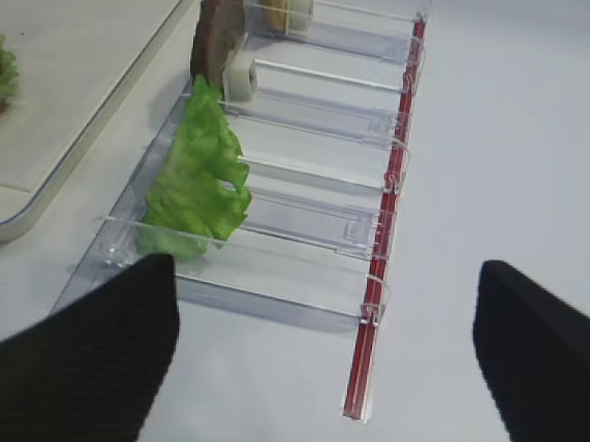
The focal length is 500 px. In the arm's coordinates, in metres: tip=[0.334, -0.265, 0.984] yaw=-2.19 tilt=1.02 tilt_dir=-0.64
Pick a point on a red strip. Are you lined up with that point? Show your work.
Red strip: at (364, 353)
Going straight down, the gripper lands at: (317, 435)
Offset right in the picture ≈ 0.027 m
Offset up in the picture ≈ 0.044 m
Picture right, in the arm's axes = (cos(yaw), sin(yaw)) = (cos(-2.19), sin(-2.19)) = (-0.580, -0.814)
Picture up, in the arm's axes = (-sin(yaw), cos(yaw)) = (0.814, -0.580)
Move = offset right * picture right + offset up * picture up = 0.027 * (-0.580, -0.814) + 0.044 * (0.814, -0.580) = (0.020, -0.047) m
New position = tip + move = (0.334, -0.265) + (0.020, -0.047) = (0.354, -0.312) m
Length of the move = sqrt(0.020^2 + (-0.047)^2) = 0.051 m
Lined up (within 0.02 m)? 0.051 >= 0.02, so no
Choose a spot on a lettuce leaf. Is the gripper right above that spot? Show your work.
Lettuce leaf: at (198, 194)
Going straight down, the gripper lands at: (317, 435)
Offset right in the picture ≈ -0.074 m
Offset up in the picture ≈ 0.119 m
Picture right, in the arm's axes = (cos(yaw), sin(yaw)) = (cos(-2.19), sin(-2.19)) = (-0.580, -0.814)
Picture up, in the arm's axes = (-sin(yaw), cos(yaw)) = (0.814, -0.580)
Move = offset right * picture right + offset up * picture up = -0.074 * (-0.580, -0.814) + 0.119 * (0.814, -0.580) = (0.140, -0.009) m
New position = tip + move = (0.334, -0.265) + (0.140, -0.009) = (0.474, -0.274) m
Length of the move = sqrt(0.140^2 + (-0.009)^2) = 0.140 m
Lined up (within 0.02 m)? 0.140 >= 0.02, so no
